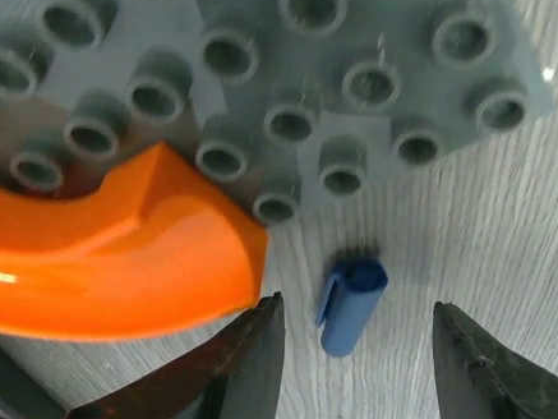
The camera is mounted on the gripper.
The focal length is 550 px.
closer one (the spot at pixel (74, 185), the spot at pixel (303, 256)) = The spot at pixel (74, 185)
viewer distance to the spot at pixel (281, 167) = 112 mm
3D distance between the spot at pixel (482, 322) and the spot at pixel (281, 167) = 96 mm
